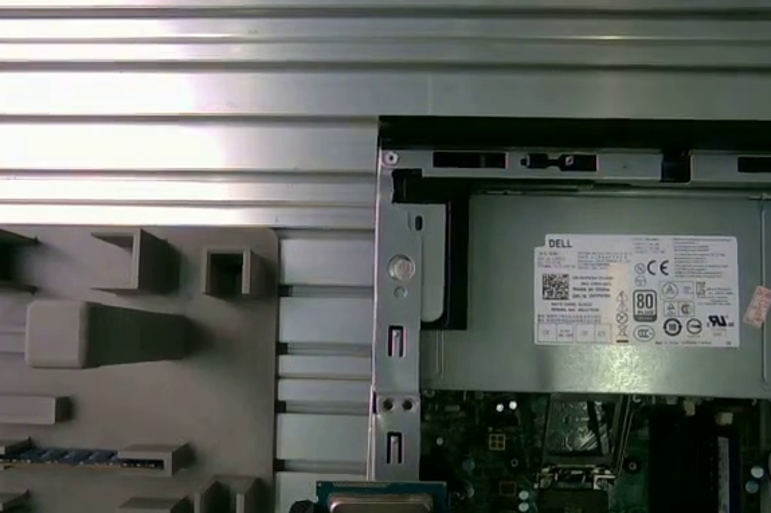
How wide is the white printed label near (609, 290), so I know how far to open the claw? Report lengths in centimeters.
approx. 4cm

Next: overall length of the white printed label near (609, 290). Report lengths in centimeters.
approx. 8cm

Work out how far the white printed label near (609, 290) is from the camera's viewpoint. Report lengths in centimeters.
approx. 20cm

